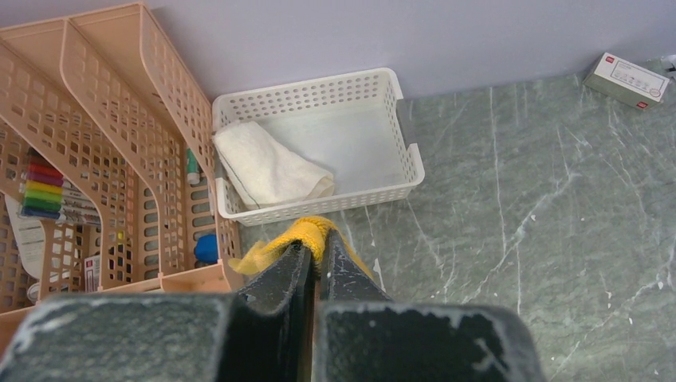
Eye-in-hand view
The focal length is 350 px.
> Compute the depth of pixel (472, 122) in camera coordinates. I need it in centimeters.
I'd say 60.8cm.
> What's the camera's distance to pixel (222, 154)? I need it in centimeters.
Close to 48.3cm.
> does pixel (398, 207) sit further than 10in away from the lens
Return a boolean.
True
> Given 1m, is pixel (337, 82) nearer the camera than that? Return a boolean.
True
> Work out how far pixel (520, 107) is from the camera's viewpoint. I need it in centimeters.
The depth is 61.6cm.
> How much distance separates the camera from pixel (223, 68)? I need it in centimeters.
Looks like 50.5cm.
